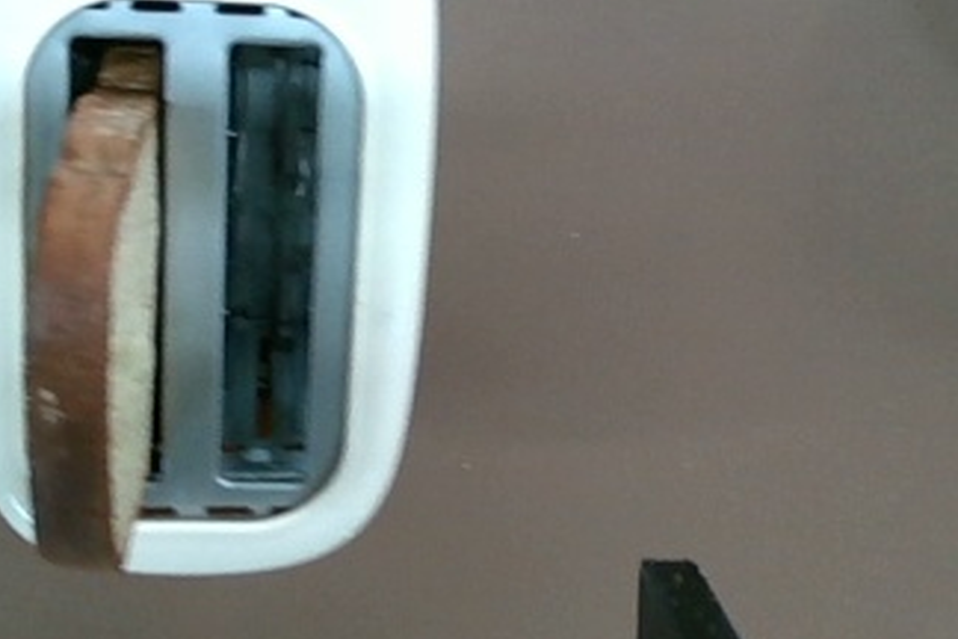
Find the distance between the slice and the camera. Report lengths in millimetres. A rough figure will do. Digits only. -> 250
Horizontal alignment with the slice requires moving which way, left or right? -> left
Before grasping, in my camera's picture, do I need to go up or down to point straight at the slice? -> up
